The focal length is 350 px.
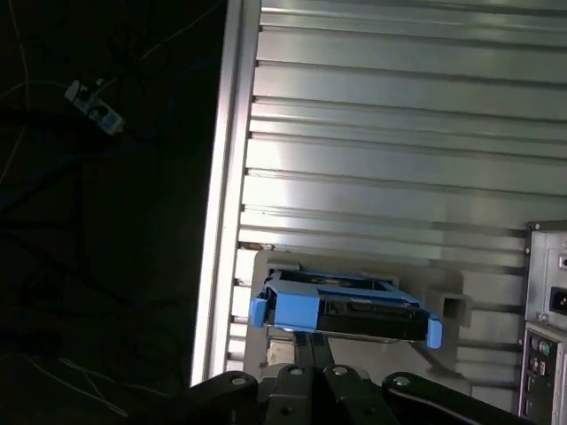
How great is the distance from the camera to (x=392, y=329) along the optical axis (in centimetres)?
21.4

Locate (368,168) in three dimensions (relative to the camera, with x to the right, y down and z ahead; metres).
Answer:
(0.090, -0.052, 0.372)

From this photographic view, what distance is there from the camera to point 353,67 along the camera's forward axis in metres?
0.376

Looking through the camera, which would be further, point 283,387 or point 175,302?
point 175,302

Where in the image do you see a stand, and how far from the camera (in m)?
[372, 264], 0.366 m

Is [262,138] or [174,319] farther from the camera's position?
[174,319]

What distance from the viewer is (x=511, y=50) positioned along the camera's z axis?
370 mm

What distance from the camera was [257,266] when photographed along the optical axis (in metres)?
0.365

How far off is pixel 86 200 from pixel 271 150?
1.079m

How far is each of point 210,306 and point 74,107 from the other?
1.179m

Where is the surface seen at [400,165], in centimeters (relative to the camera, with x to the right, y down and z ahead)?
(12.4, -5.5, 37.0)

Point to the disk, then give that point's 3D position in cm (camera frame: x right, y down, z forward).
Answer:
(341,310), at (3.6, 5.7, 21.6)

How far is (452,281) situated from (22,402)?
1499 mm

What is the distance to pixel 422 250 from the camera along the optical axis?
0.366 meters

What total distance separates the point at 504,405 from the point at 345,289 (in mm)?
255

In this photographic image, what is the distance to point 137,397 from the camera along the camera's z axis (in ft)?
3.907

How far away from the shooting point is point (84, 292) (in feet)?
3.955

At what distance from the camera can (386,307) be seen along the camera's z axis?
0.217 meters
